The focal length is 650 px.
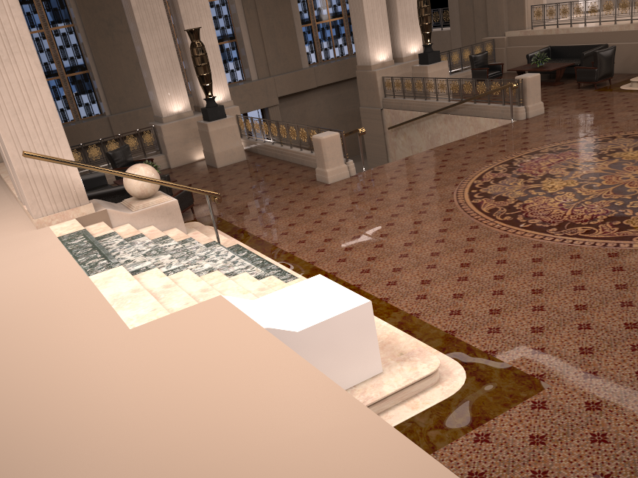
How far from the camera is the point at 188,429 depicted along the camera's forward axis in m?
3.57

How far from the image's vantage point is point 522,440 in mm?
4384

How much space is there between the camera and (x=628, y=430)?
428 cm

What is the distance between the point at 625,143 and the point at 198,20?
953cm

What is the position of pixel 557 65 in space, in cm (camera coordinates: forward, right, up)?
(1644, 588, 424)

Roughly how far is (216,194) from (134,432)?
17.6 feet

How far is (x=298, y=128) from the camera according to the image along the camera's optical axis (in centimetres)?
1326

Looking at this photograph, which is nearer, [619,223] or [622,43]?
[619,223]

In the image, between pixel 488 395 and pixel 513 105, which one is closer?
pixel 488 395

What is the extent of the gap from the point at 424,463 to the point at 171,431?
4.83ft

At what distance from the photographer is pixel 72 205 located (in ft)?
28.0

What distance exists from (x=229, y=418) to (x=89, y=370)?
4.54ft

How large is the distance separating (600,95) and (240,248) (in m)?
9.77

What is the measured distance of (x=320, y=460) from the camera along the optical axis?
3.10 metres

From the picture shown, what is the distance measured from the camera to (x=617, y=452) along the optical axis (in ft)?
13.5

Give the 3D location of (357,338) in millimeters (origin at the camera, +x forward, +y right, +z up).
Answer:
(5072, 305, -784)

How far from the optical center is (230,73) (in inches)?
927

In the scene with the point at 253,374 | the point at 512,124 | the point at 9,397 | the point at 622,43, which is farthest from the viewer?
the point at 622,43

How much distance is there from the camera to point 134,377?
4251 mm

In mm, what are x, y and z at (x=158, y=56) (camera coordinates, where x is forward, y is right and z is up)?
(15028, -3531, 3994)

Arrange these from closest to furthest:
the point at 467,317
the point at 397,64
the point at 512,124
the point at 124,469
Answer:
the point at 124,469
the point at 467,317
the point at 512,124
the point at 397,64

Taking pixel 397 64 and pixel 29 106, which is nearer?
pixel 29 106

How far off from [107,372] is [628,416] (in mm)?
3651
